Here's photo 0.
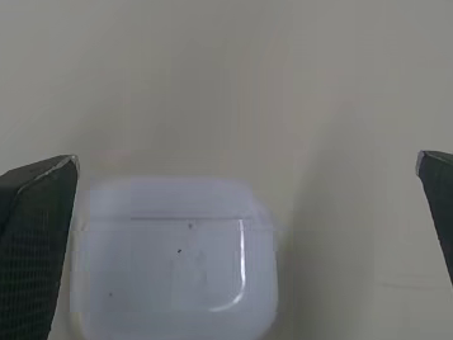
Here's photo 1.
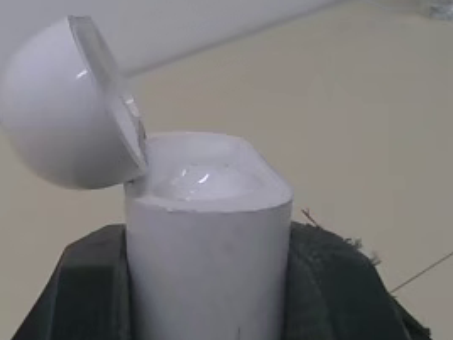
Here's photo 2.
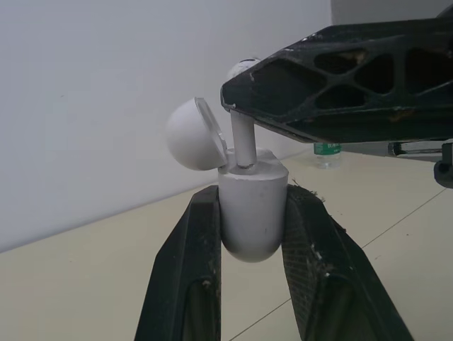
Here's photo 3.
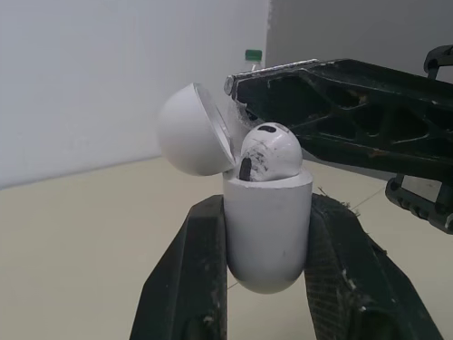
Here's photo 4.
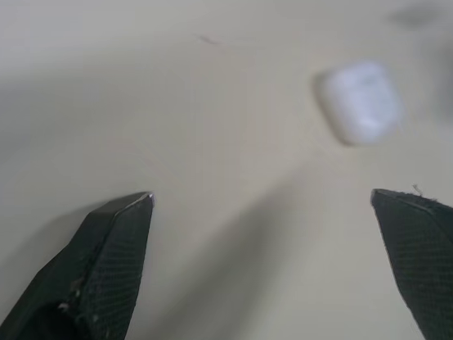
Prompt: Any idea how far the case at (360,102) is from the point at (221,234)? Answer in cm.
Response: 10.9

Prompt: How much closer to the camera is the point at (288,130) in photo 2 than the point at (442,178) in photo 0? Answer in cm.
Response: 2.4

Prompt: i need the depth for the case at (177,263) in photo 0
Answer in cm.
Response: 14.2

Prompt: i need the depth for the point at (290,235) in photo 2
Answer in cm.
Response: 7.8

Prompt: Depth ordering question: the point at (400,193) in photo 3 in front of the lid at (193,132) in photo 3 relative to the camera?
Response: No.

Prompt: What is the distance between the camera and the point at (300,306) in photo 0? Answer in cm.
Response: 14.6

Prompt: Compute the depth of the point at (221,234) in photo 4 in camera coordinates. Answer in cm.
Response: 12.6

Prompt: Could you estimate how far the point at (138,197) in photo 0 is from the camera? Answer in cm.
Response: 14.6

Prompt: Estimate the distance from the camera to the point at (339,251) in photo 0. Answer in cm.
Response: 15.3

